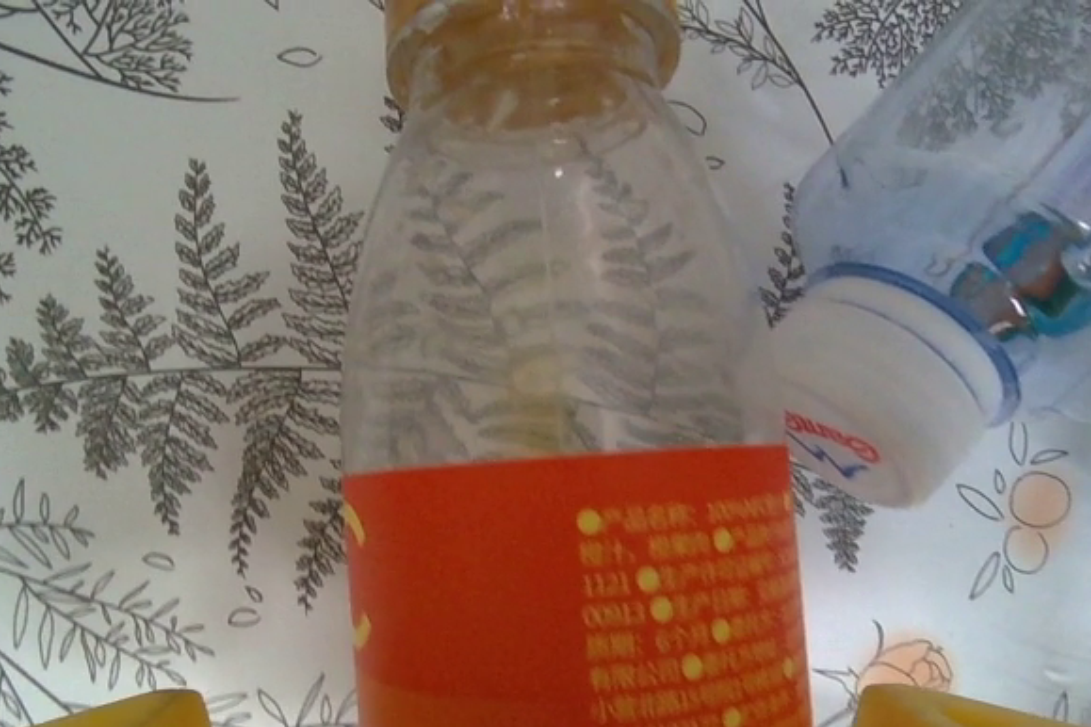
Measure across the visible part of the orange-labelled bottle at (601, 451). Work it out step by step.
True size: about 5.2 cm
Edges: (345, 470), (781, 439)
Apparent size = sqrt((781 - 345)^2 + (470 - 439)^2) = 437 px
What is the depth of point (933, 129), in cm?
13.6
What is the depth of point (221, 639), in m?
0.124
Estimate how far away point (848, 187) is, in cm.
13.4
